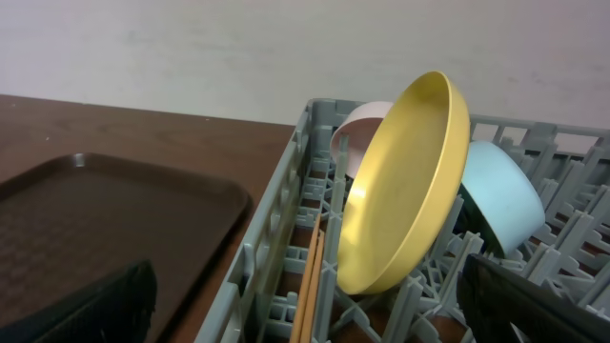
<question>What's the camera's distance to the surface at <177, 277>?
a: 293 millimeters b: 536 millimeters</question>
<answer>a: 293 millimeters</answer>
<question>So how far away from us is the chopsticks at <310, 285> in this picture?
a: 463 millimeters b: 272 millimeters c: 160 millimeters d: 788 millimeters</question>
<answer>b: 272 millimeters</answer>
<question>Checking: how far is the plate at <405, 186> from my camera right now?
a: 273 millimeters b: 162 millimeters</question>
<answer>a: 273 millimeters</answer>
